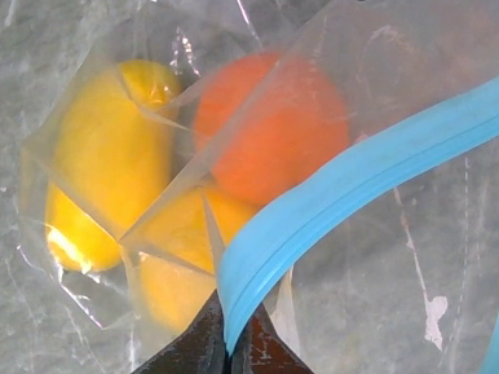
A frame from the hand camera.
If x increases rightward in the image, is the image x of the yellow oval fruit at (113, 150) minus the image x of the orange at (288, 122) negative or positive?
negative

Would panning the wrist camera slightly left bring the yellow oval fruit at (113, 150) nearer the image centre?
yes

